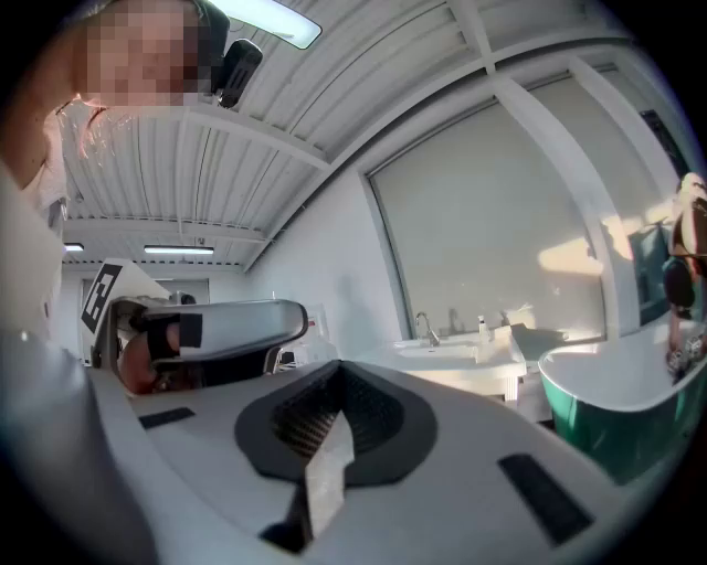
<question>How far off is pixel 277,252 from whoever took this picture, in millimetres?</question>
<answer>2737 millimetres.</answer>
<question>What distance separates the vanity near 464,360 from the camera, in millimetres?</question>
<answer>786 millimetres.</answer>
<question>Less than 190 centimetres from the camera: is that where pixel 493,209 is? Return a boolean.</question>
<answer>True</answer>
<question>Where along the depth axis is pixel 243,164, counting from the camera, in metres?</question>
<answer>1.373 metres.</answer>
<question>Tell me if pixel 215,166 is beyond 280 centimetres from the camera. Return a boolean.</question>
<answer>False</answer>
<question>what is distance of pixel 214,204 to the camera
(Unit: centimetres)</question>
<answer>173.9 centimetres.</answer>
